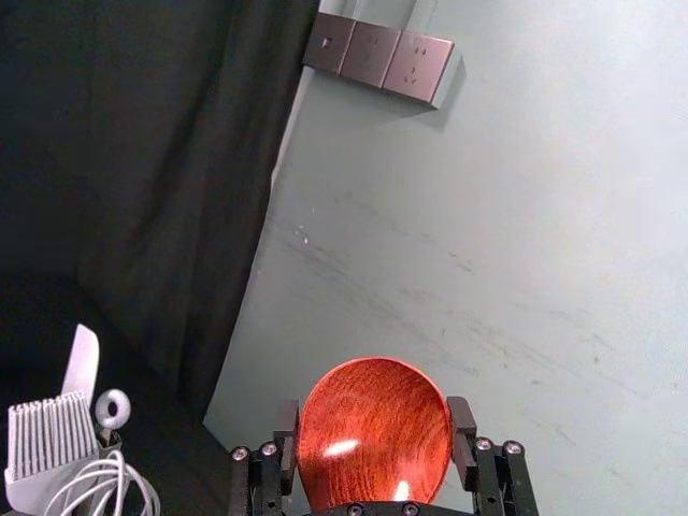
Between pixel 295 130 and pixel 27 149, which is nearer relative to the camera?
pixel 27 149

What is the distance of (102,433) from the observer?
0.705 ft

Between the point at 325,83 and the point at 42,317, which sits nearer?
the point at 42,317

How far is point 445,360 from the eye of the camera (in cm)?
66.0

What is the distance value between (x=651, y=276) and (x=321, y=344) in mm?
523

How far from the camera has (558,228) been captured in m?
0.560

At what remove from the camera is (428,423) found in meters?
0.159

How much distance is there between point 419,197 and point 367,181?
10.2cm

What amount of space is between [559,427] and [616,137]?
38.7 cm

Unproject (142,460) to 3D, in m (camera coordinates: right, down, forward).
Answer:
(-0.223, 0.224, 0.467)

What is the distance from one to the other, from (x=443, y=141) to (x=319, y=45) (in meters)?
0.277

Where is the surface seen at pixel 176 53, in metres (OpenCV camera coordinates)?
(-0.265, -0.328, 0.669)

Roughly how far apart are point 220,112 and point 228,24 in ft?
0.465

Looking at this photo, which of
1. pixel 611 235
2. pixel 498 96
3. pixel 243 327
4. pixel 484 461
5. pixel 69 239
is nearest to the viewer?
pixel 484 461

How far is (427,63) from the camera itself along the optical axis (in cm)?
60.8

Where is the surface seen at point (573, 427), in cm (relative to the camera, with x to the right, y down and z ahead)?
(30.9, 22.6, 56.4)

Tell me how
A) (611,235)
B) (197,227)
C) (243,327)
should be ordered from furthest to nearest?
1. (243,327)
2. (197,227)
3. (611,235)

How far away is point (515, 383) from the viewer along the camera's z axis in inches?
23.75

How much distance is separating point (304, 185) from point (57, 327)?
0.458m

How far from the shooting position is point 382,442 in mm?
163

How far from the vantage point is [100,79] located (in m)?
0.626

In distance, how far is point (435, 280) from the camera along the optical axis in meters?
0.661

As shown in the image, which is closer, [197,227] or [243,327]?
[197,227]
